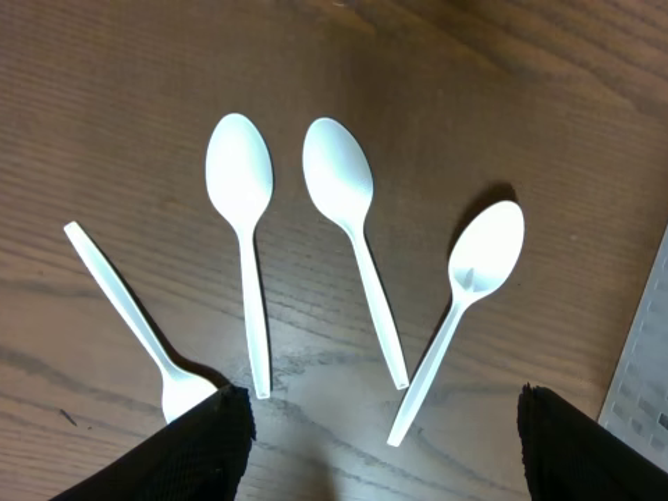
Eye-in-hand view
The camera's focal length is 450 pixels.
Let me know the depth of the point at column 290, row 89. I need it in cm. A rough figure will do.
Roughly 26 cm from the viewpoint.

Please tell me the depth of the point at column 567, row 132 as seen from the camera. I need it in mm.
256 mm or so.

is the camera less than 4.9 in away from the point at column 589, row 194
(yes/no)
No.

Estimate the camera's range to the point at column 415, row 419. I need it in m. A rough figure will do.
0.28 m.

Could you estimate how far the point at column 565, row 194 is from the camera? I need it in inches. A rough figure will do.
Depth: 10 in.

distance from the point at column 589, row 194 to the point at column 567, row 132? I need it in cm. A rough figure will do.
My estimate is 4 cm.

